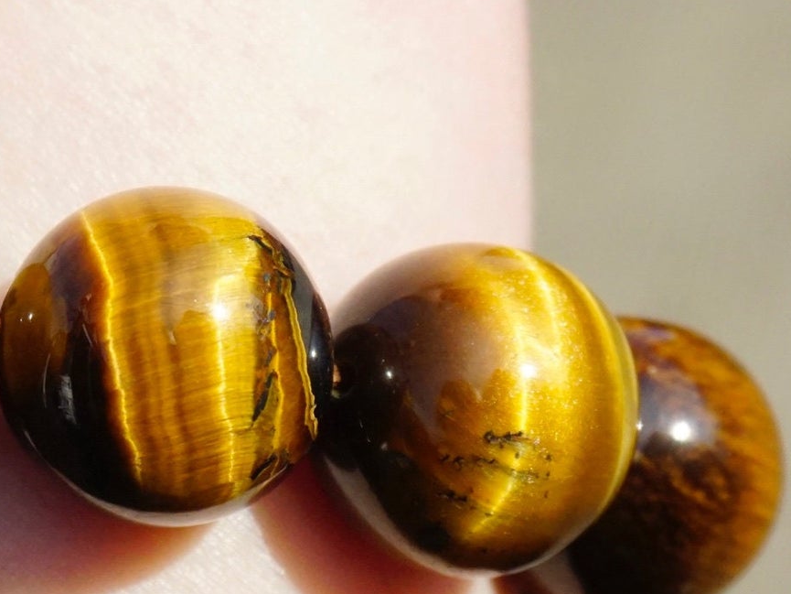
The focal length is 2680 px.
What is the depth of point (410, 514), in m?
0.139
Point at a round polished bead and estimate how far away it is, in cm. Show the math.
Location: (163, 352)
Opposite edges: (31, 256), (304, 456)
Apparent size = sqrt((304 - 31)^2 + (456 - 256)^2) = 338 px
True size ≈ 1.7 cm
Depth = focal length * true size / apparent size = 2680 * 1.7 / 338 = 13.5 cm
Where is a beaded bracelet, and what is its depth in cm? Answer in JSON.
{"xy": [67, 352], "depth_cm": 13.4}
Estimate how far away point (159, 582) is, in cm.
14.2
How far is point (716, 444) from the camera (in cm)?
15.2
